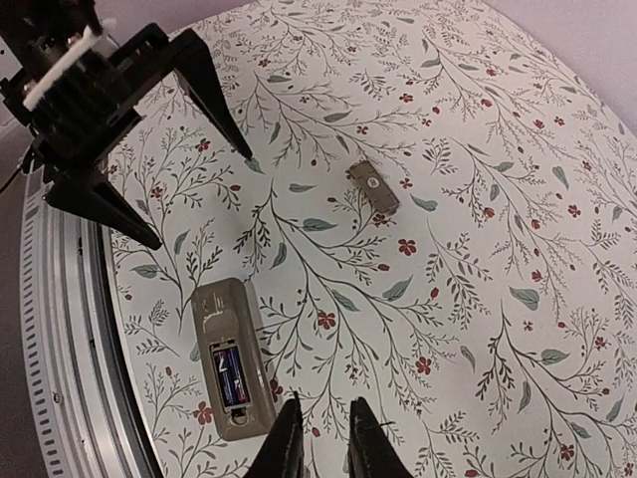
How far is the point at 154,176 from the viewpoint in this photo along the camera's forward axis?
0.36 meters

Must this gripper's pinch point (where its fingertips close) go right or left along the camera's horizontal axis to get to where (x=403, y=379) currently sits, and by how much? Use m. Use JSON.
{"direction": "right", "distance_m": 0.065}

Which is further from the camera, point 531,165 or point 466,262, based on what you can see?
point 531,165

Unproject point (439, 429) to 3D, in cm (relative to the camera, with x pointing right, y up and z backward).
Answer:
(9.4, -15.1, -22.5)

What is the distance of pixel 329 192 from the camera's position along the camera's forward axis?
1.074ft

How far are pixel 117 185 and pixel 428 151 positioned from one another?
0.36 meters

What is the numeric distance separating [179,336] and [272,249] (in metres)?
0.12

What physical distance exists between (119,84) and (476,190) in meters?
0.32

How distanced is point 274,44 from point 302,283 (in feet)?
1.24

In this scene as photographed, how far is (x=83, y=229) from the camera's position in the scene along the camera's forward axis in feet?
1.11

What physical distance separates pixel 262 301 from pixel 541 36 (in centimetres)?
61.3

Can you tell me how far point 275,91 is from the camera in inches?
15.88

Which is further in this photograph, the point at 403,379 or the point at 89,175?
the point at 403,379

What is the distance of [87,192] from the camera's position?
0.527ft

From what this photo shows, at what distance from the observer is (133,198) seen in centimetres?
34.9

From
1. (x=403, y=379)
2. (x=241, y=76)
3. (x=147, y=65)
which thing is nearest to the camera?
(x=147, y=65)

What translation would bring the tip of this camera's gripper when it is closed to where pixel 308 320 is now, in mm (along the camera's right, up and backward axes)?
(-11, -17, -181)

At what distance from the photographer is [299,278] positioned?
0.29 m

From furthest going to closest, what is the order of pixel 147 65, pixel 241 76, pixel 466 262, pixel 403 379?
pixel 241 76 > pixel 466 262 > pixel 403 379 > pixel 147 65

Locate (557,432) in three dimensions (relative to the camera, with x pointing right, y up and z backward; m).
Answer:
(0.204, -0.168, -0.207)

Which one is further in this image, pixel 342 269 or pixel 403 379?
pixel 342 269

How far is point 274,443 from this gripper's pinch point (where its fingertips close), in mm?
27

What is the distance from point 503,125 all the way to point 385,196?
187 mm

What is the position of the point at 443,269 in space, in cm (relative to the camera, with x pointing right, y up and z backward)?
(10.8, -2.9, -28.4)

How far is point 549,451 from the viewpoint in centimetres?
20.0

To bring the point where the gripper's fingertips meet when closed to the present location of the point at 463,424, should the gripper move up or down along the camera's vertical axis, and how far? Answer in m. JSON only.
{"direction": "down", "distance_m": 0.097}

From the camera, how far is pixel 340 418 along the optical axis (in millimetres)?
236
